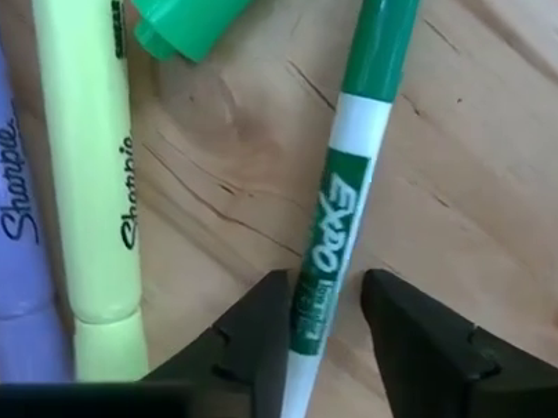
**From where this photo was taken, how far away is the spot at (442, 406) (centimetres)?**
6.6

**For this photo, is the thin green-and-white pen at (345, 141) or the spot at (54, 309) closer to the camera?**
thin green-and-white pen at (345, 141)

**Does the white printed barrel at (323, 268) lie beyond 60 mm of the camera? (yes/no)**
yes

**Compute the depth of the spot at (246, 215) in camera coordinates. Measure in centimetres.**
8.8

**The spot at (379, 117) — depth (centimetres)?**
7.8

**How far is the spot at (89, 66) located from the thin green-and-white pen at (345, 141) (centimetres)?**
4.7

